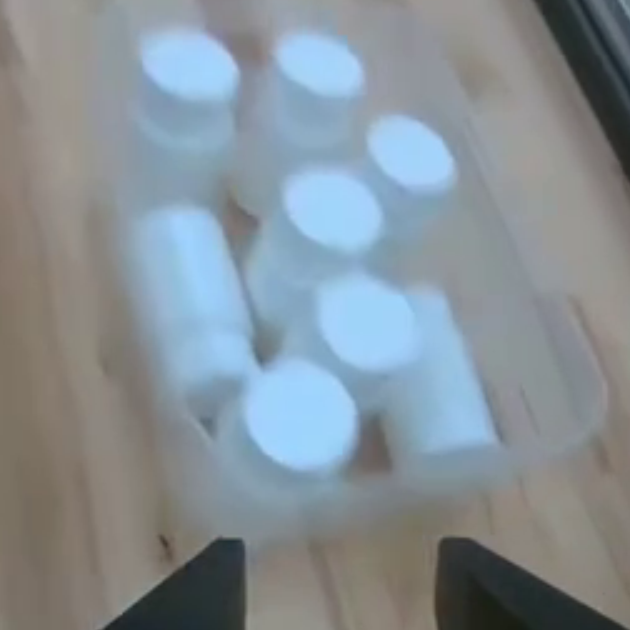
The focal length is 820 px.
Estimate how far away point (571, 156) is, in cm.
44.6
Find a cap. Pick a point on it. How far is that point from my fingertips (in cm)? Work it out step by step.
Where the fingertips would meet: at (344, 569), depth ≈ 10.9 cm
Cap: at (188, 63), depth ≈ 28.8 cm
Forward = object depth - fingertip depth = 28.8 - 10.9 = 17.9 cm
Right of the fingertips ≈ -3.8 cm
Down from the fingertips ≈ -14.9 cm
Straight-line distance = √(forward² + right² + down²) = √(17.9² + (-3.8)² + (-14.9)²) = 23.6 cm
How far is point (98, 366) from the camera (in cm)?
31.0
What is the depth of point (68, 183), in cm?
34.3
